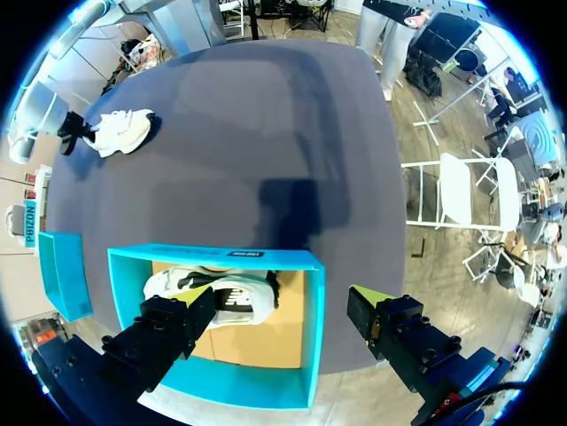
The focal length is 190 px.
Relative to the camera, pixel [287, 193] sits at a depth of 37.1 centimeters.
Pixel [195, 158] is at a depth of 37.8 centimeters.
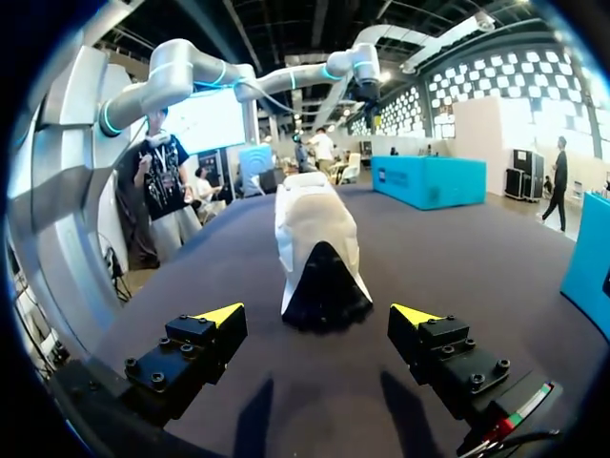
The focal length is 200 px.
Relative to the camera, pixel [429, 313] sits at a depth of 17.1 centimeters.
Pixel [193, 146] is at a depth of 152.4 centimeters.
